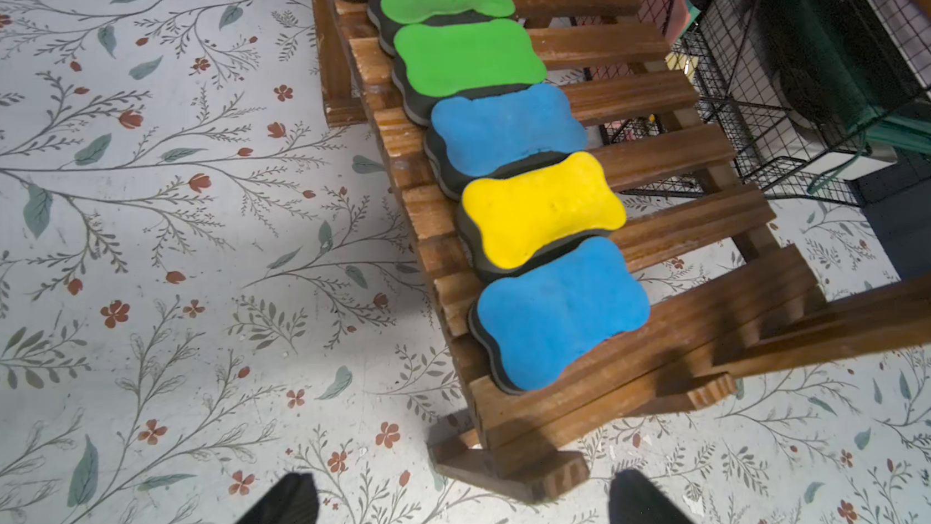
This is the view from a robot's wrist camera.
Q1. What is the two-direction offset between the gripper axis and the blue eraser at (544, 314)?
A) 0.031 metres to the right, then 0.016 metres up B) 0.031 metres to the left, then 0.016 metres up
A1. A

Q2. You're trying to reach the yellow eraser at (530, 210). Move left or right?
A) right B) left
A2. A

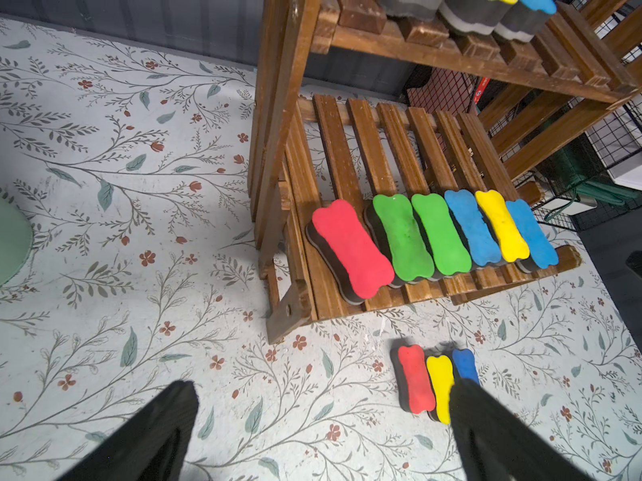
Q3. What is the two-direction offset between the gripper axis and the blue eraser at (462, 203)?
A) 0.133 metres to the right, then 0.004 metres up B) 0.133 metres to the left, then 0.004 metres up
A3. A

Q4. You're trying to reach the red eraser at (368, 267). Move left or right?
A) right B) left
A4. A

